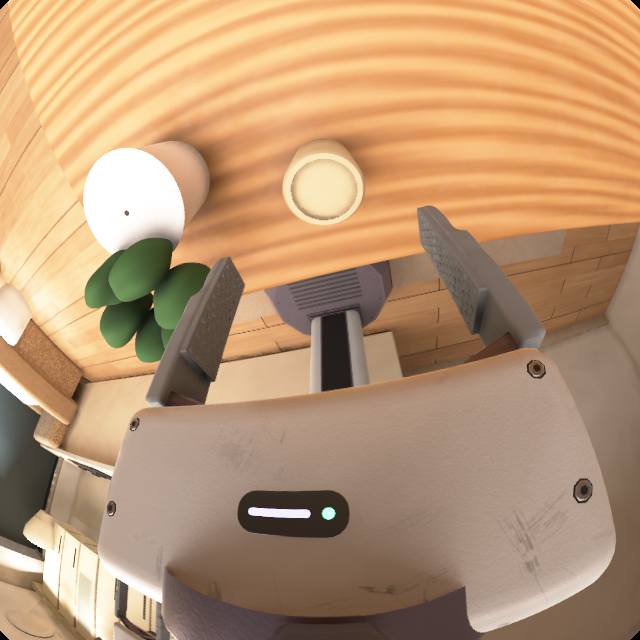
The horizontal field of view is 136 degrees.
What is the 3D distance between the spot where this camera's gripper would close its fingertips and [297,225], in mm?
234

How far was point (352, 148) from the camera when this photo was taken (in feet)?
0.915

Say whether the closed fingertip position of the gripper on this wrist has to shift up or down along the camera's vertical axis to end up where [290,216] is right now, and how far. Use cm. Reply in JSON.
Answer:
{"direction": "up", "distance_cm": 10.1}

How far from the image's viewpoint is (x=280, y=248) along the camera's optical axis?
14.94 inches

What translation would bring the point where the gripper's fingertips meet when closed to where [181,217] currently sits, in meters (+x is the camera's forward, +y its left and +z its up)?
(0.088, 0.139, 0.062)

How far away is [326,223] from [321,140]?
108 millimetres

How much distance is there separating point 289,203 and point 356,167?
6.9 centimetres

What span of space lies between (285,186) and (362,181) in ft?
0.226

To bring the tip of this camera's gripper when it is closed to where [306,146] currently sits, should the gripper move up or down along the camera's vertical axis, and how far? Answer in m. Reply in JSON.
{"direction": "up", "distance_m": 0.141}

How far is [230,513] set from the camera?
0.036 meters

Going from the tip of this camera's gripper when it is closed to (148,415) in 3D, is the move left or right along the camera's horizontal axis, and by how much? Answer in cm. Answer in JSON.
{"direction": "left", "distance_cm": 4.8}

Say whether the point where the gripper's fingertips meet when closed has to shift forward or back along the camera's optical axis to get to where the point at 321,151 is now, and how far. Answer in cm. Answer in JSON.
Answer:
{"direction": "forward", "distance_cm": 5.7}

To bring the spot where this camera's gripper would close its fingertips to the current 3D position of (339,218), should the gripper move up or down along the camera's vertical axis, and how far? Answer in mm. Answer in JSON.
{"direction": "up", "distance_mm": 56}

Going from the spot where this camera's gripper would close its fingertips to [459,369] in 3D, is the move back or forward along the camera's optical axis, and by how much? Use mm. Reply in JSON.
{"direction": "back", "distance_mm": 95}

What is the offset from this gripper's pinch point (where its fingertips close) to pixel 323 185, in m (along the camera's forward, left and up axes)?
(0.082, -0.001, 0.082)

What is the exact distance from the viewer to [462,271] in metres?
0.084

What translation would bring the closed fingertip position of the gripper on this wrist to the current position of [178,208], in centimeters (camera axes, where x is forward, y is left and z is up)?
(7.9, 13.9, 6.9)

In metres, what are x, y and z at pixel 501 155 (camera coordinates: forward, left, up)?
(0.262, -0.250, 0.226)

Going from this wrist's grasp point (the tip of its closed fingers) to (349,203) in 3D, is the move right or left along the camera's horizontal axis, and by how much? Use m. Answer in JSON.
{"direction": "right", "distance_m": 0.026}

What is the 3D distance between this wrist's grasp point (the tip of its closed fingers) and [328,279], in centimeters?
88.0
